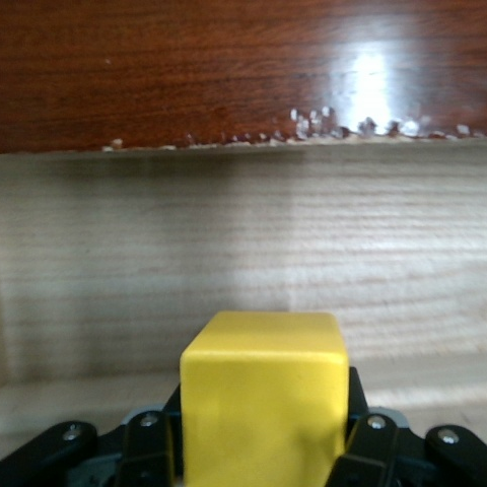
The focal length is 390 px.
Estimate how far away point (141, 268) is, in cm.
20.4
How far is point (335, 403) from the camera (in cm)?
11.6
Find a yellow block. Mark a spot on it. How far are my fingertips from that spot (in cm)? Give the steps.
Where the fingertips would meet: pixel (276, 388), depth: about 16.4 cm
Yellow block: pixel (264, 375), depth: about 11.6 cm
Forward = object depth - fingertip depth = 11.6 - 16.4 = -4.8 cm
Right of the fingertips: about 0.0 cm
Down from the fingertips: about -2.1 cm
Straight-line distance = sqrt(forward^2 + right^2 + down^2) = sqrt((-4.8)^2 + 0.0^2 + (-2.1)^2) = 5.2 cm
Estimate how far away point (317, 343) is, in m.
0.124
